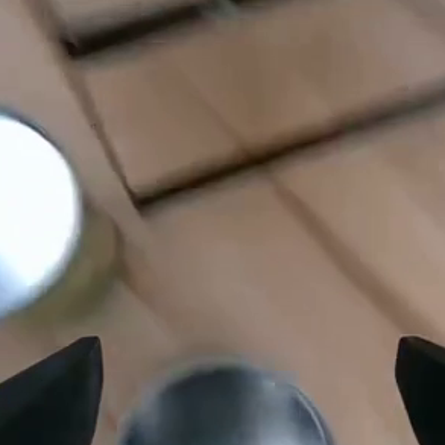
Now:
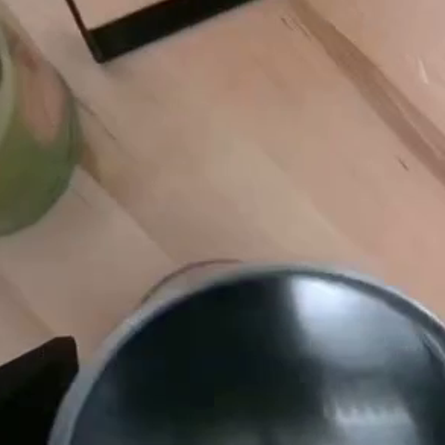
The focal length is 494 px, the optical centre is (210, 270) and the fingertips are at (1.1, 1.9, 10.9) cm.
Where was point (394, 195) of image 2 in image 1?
[335, 309]
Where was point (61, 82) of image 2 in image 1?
[115, 228]
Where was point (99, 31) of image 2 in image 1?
[145, 200]
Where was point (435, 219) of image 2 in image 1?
[363, 326]
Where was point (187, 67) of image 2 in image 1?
[202, 224]
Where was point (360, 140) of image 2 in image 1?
[315, 275]
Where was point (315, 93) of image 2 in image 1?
[287, 245]
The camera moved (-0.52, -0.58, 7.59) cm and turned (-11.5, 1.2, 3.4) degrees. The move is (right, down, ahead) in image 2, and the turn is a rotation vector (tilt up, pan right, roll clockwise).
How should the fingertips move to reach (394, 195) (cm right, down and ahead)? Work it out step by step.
Same point in image 1: (335, 309)
Lens distortion: small
Corrected for the turn = (335, 309) rotated by (11.5, -1.2, -3.4) degrees = (324, 202)
Shift in x = 324 − 394 = -70 px
Pixels from centre = 324 − 210 = 114 px
Depth = (focal length × move right − pixels from centre × move ahead) / shift = (494 × (-0.52) − 114 × 7.59) / (-70) = (-256.88 − 865.26) / (-70) = -1122.14 / (-70) = 16.0 cm
Right of the camera = (x − centre x) × depth / focal length = (394 − 210) × 16.0 / 494 = 6.0 cm
Down from the camera = (y − centre y) × depth / focal length = (195 − 270) × 16.0 / 494 = -2.4 cm
Offset = (right, down, depth) − fingertips = (6.0, -2.4, 16.0) − (1.1, 1.9, 10.9) = (4.9, -4.3, 5.1) cm
Would the fingertips close on that exact spot? no
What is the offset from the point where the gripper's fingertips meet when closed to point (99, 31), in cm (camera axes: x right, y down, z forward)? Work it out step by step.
Same point in image 1: (145, 200)
Lens distortion: small
Corrected for the turn = (145, 200) rotated by (11.5, -1.2, -3.4) degrees = (124, 99)
Shift in y = 99 − 31 = 68 px
Pixels from centre = 99 − 270 = -171 px
Depth = (focal length × move down − pixels from centre × move ahead) / shift = (494 × (-0.58) − (-171) × 7.59) / 68 = (-286.52 − (-1297.89)) / 68 = 1011.37 / 68 = 14.9 cm
Right of the camera = (x − centre x) × depth / focal length = (99 − 210) × 14.9 / 494 = -3.3 cm
Down from the camera = (y − centre y) × depth / focal length = (31 − 270) × 14.9 / 494 = -7.2 cm
Offset = (right, down, depth) − fingertips = (-3.3, -7.2, 14.9) − (1.1, 1.9, 10.9) = (-4.4, -9.1, 4.0) cm
Would the fingertips close on that exact spot? no
